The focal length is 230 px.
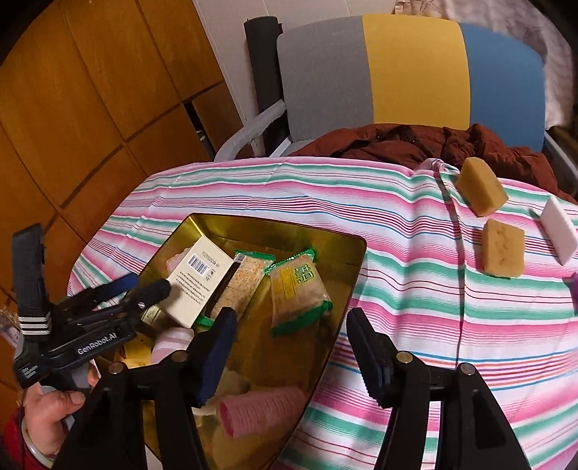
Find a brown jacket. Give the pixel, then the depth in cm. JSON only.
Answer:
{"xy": [422, 143], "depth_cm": 49.3}

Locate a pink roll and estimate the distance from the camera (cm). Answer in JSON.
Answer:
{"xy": [262, 411], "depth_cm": 11.8}

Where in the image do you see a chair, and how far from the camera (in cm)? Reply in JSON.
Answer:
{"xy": [404, 72], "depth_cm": 57.5}

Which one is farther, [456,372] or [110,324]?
[110,324]

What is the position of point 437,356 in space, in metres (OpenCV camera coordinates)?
(0.136, 0.108, 0.154)

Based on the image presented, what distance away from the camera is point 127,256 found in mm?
411

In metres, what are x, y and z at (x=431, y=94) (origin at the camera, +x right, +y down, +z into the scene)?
(0.490, -0.504, 0.571)

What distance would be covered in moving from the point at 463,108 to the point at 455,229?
2.186 feet

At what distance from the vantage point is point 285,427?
11.5 cm

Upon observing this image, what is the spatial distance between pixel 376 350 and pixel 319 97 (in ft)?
3.079

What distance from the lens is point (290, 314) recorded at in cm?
17.8

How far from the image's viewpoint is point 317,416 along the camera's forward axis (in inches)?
5.87

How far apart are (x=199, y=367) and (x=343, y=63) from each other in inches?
37.06

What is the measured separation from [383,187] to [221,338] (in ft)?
1.047

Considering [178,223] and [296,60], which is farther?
[296,60]

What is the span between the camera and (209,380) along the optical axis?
2.74 inches

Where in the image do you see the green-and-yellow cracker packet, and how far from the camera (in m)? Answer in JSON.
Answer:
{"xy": [296, 296], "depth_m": 0.192}

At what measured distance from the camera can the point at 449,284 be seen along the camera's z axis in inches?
7.77

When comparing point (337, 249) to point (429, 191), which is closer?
point (337, 249)

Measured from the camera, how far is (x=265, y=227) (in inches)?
10.99

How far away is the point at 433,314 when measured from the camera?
182 mm

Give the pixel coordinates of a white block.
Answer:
[560, 229]

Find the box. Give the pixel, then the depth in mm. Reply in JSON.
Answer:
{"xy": [199, 281], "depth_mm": 231}
